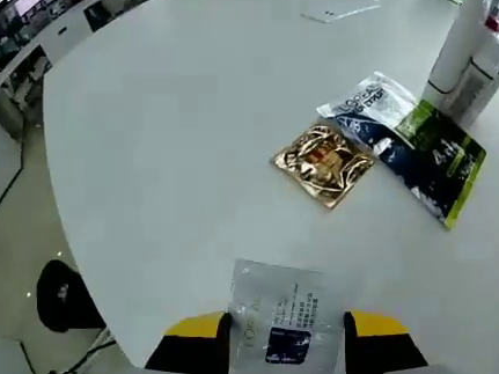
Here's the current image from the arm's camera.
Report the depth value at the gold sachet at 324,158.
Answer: 18.7 cm
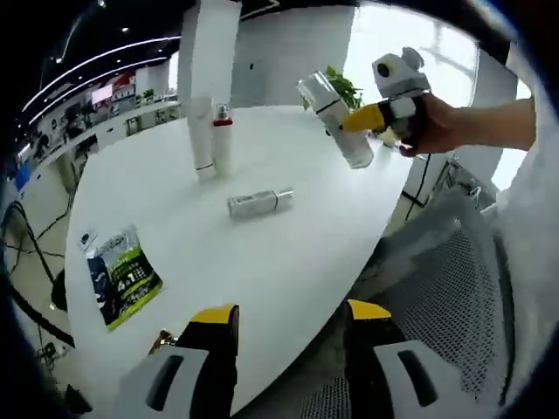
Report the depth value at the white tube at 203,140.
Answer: 29.8 cm
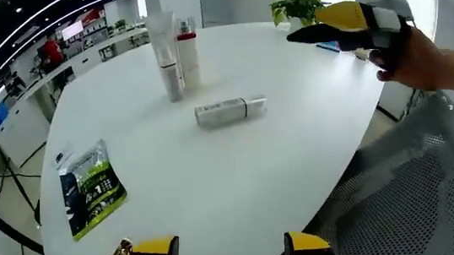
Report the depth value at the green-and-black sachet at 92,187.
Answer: 20.6 cm
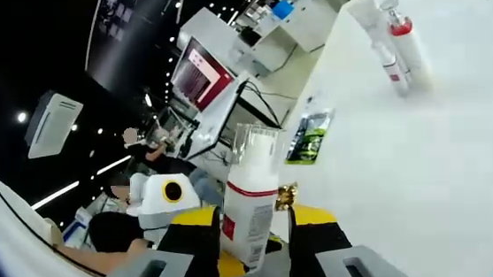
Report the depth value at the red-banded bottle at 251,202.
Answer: 9.9 cm
